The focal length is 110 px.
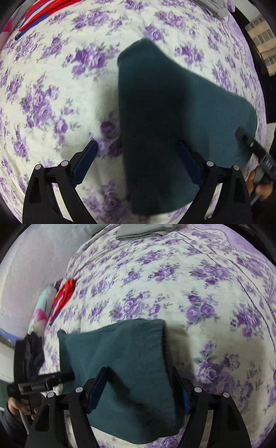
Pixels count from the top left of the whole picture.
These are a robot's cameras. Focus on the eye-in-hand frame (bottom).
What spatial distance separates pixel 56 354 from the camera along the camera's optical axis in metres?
0.276

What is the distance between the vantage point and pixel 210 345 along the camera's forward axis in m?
0.097

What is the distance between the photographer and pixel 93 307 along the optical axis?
0.751 ft

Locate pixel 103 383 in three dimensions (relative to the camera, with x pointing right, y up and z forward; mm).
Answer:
(-37, -45, 100)

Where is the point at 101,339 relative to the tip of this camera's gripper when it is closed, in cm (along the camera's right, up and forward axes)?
(-5.2, 3.9, 0.9)

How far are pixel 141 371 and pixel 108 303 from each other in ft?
0.536

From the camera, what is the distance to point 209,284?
115mm

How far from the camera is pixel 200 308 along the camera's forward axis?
113 mm

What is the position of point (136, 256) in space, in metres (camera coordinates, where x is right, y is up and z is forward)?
(-0.006, 0.239, 0.231)

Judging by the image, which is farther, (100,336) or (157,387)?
(100,336)

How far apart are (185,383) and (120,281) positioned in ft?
0.769

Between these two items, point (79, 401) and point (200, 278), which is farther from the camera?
point (200, 278)

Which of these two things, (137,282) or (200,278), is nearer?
(200,278)

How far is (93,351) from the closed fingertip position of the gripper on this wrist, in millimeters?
71

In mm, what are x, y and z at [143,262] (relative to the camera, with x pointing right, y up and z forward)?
(12, 186, 202)

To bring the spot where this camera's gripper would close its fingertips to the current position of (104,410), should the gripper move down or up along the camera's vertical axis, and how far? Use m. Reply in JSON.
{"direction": "down", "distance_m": 0.059}

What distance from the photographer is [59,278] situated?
0.509m

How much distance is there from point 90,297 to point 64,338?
138mm

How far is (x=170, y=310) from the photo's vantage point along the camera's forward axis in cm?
13.3

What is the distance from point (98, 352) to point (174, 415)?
118mm

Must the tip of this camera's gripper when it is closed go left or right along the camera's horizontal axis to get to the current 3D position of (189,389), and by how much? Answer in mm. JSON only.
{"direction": "right", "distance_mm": 40}

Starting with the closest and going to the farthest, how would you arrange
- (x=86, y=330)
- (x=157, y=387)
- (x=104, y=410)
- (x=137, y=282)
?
(x=157, y=387) < (x=104, y=410) < (x=137, y=282) < (x=86, y=330)

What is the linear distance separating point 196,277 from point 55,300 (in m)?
0.674

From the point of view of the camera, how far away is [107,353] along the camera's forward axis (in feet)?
0.399

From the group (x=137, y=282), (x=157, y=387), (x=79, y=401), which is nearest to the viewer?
(x=79, y=401)

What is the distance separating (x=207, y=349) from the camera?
0.320 feet

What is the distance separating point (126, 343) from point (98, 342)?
0.180 feet
